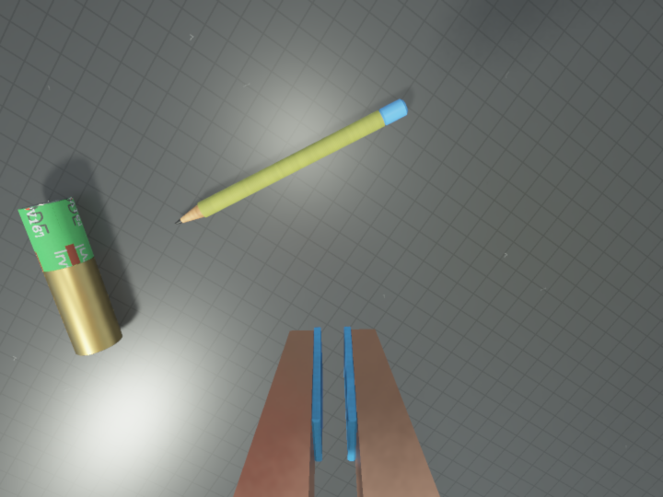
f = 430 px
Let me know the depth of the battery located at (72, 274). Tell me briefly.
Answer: 188 mm.
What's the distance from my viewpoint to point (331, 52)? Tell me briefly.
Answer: Roughly 190 mm from the viewpoint.
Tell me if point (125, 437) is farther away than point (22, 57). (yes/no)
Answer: yes
